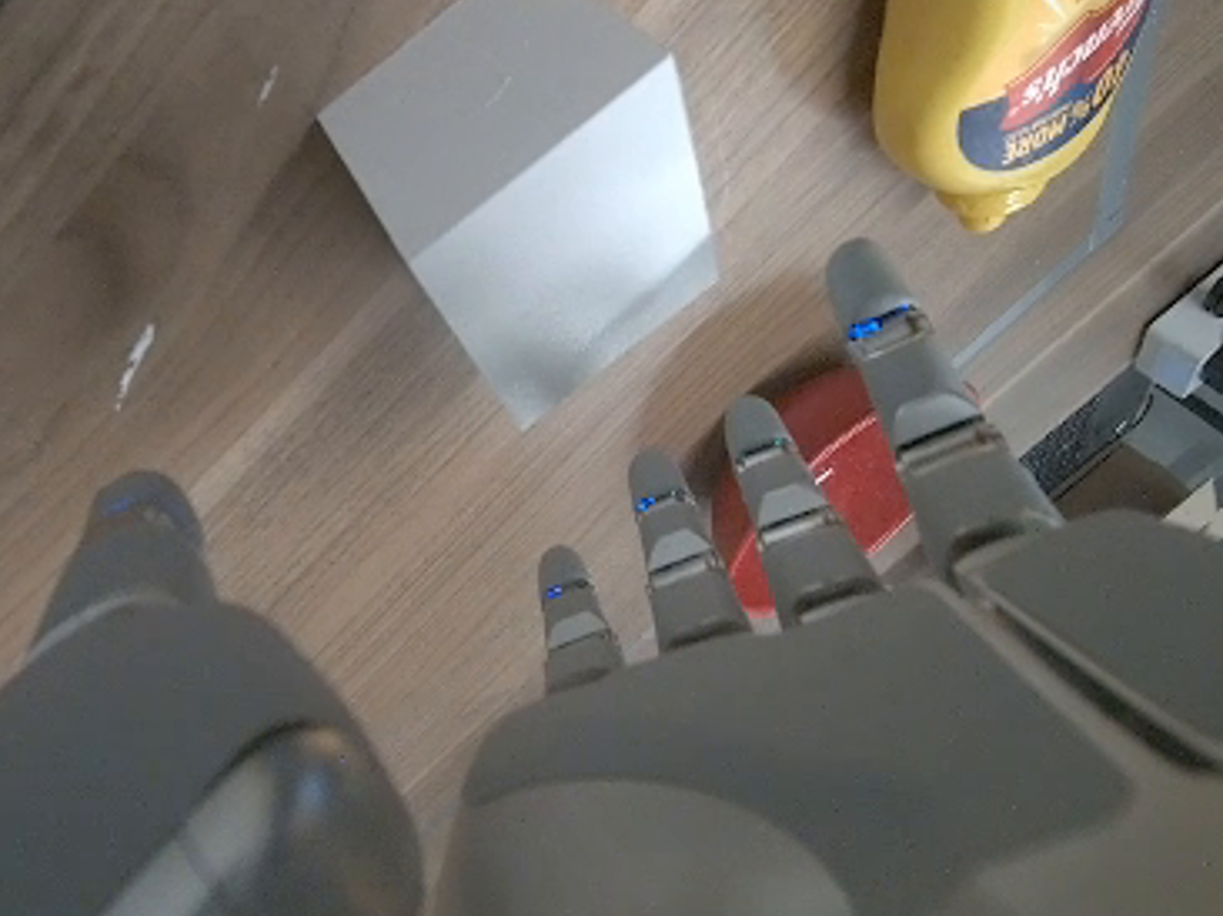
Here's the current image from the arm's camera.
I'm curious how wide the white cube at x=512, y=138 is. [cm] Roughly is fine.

6

